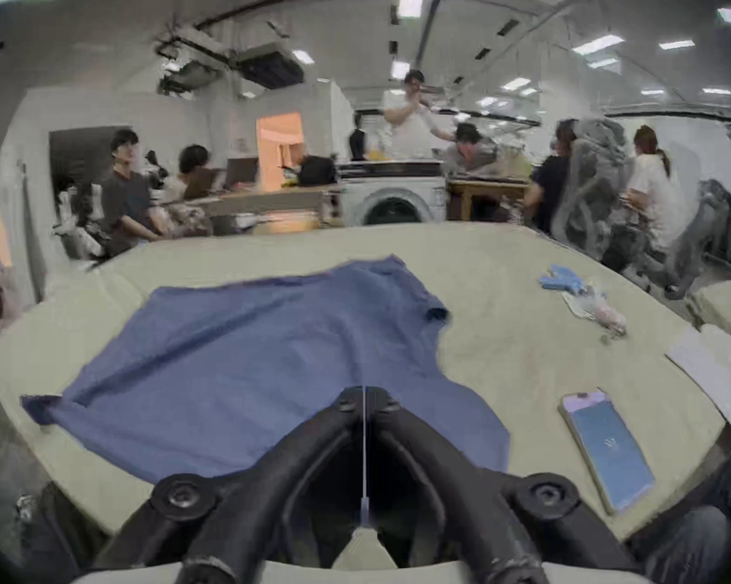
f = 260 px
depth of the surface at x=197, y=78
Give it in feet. 11.3 feet
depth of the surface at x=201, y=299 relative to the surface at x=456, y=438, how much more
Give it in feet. 0.9 feet
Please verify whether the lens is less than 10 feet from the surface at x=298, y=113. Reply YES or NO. NO
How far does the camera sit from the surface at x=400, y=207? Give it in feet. 4.5 feet
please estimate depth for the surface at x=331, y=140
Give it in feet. 17.9 feet
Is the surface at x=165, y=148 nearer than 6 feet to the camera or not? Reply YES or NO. NO
